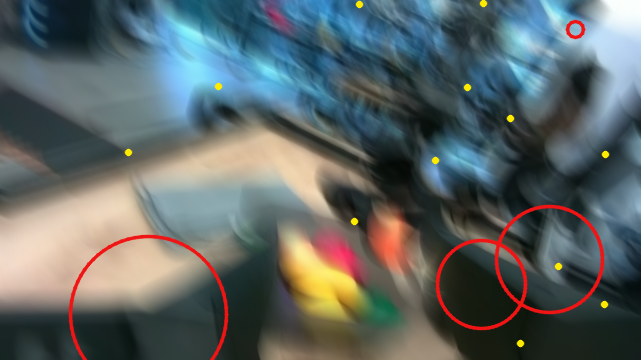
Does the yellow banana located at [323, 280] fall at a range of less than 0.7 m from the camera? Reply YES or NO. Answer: YES
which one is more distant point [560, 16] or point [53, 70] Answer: Point [560, 16]
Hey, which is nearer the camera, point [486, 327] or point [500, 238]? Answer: Point [486, 327]
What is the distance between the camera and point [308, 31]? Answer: 4.16 m
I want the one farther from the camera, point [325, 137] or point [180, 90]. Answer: Point [180, 90]
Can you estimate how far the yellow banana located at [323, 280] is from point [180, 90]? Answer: 3.37 m
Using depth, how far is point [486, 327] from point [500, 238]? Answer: 0.80 m
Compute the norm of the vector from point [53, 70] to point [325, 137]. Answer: 2.87 m
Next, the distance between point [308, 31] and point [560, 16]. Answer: 2.90 m
